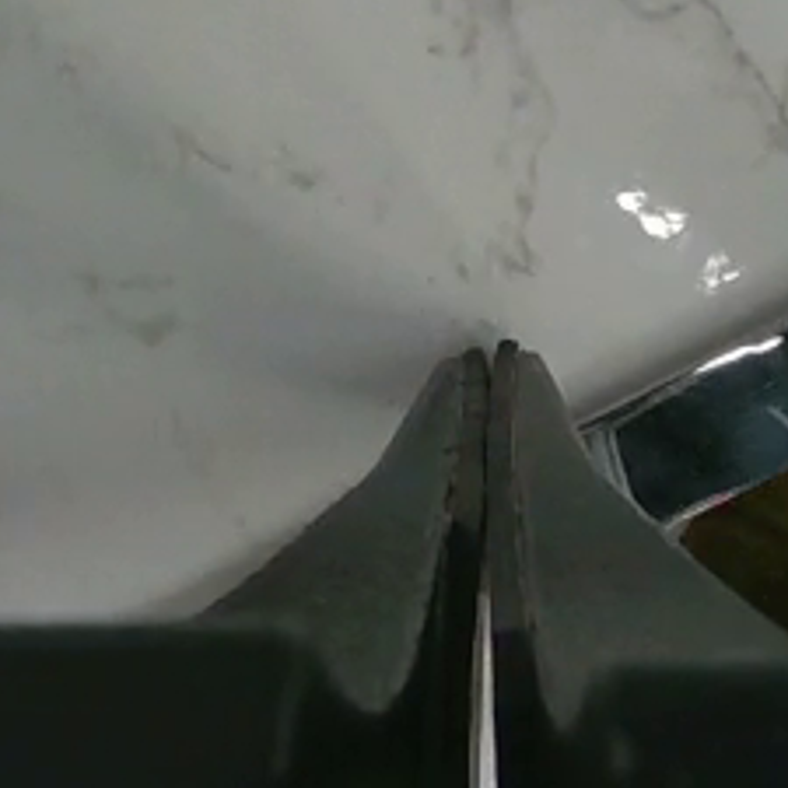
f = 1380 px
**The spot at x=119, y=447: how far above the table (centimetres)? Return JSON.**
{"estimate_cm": 0.0}

